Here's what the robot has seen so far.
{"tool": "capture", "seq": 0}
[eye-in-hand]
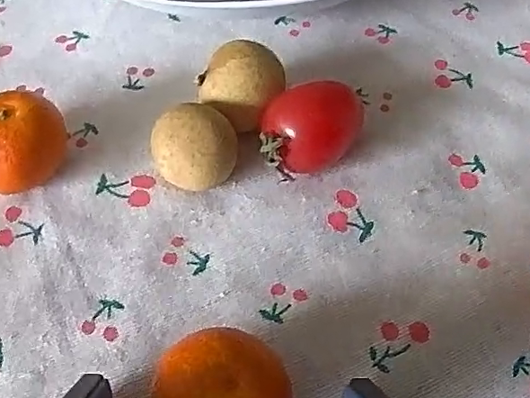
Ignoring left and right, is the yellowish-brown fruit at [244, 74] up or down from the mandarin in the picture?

up

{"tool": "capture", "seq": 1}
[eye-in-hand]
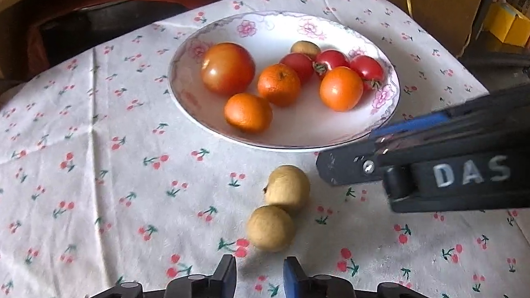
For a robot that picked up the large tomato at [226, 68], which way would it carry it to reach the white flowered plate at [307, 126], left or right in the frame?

right

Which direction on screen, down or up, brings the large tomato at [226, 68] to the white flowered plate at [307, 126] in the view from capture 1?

down

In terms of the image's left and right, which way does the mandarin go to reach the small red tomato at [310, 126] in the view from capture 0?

right

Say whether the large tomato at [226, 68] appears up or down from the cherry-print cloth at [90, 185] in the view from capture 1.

up

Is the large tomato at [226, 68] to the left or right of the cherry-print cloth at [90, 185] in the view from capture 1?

right

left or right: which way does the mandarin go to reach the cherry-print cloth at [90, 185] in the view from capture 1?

left

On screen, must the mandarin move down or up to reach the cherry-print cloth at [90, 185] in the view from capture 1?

down

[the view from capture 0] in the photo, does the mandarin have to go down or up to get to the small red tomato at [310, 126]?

up

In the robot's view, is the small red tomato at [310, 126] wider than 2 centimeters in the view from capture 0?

yes

